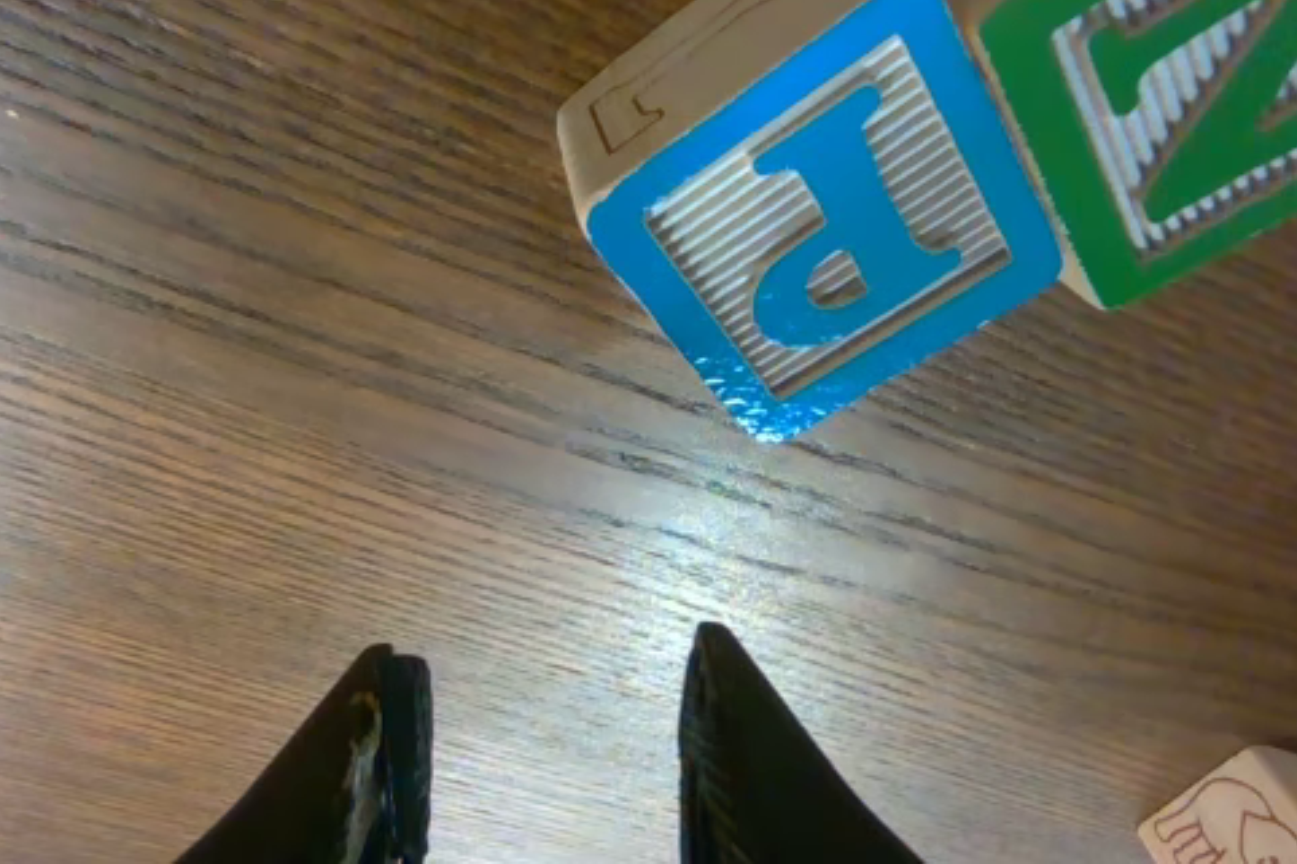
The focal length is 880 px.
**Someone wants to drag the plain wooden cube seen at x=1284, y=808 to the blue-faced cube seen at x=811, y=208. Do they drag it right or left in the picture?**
left

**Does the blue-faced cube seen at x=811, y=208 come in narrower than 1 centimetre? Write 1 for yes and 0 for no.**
0

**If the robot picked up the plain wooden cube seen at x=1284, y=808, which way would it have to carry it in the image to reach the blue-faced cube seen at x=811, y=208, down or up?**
up

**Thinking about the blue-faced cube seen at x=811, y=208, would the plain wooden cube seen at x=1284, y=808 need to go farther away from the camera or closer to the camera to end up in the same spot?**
closer

